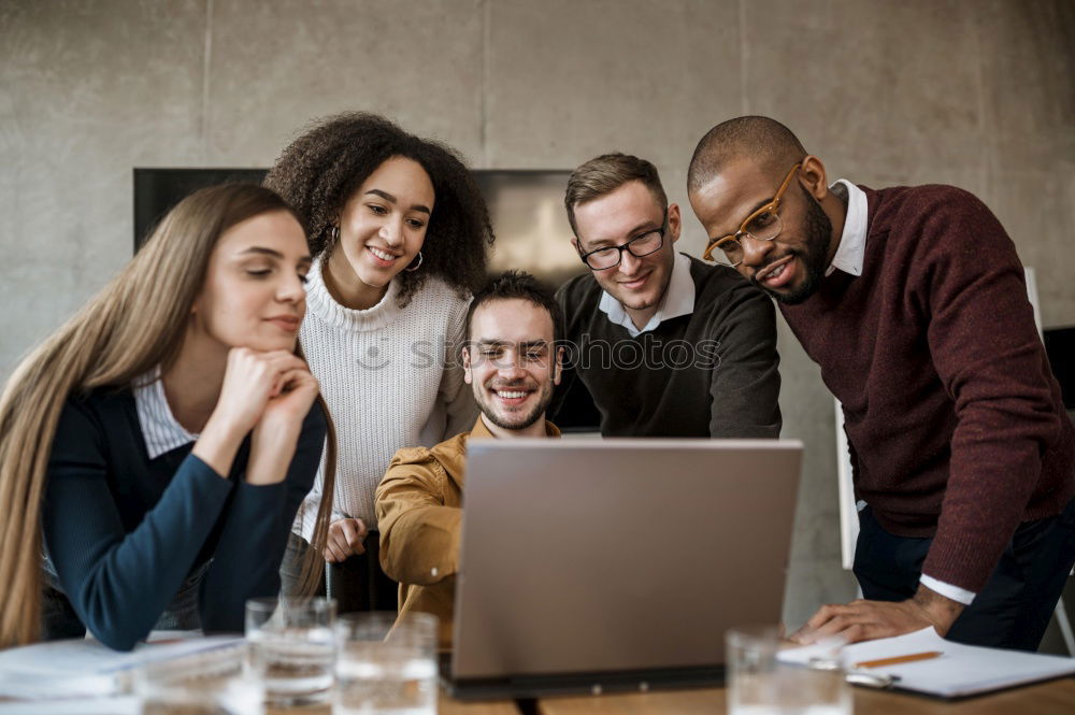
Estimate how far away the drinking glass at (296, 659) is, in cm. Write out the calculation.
Opposite edges: (291, 598), (291, 708)
Physical span across the view ~ 11.4 cm
Span in pixels = 708 - 598 = 110 px
Focal length ~ 940 px
Depth = focal length * physical span / span in pixels = 940 * 11.4 / 110 = 97.4 cm
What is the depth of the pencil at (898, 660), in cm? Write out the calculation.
Opposite edges: (855, 666), (941, 653)
Physical span across the view ~ 10.7 cm
Span in pixels = sqrt((941 - 855)**2 + (666 - 653)**2) = 87 px
Depth = focal length * physical span / span in pixels = 940 * 10.7 / 87 = 115.6 cm
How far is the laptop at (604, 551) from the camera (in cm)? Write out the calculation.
Opposite edges: (459, 563), (790, 563)
Physical span across the view ~ 35.8 cm
Span in pixels = 790 - 459 = 331 px
Depth = focal length * physical span / span in pixels = 940 * 35.8 / 331 = 101.7 cm
